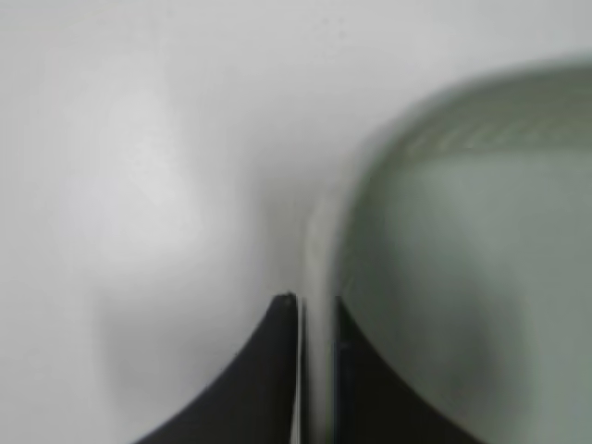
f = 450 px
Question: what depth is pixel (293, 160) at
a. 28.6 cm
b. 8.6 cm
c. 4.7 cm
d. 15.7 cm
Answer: d

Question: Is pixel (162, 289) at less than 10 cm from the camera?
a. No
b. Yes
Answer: a

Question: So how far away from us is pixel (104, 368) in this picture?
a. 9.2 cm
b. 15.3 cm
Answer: b

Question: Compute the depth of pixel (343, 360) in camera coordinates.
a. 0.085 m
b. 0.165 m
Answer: a

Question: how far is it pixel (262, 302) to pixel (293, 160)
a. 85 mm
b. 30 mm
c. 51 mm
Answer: c

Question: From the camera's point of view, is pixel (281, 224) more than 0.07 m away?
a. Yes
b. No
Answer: a

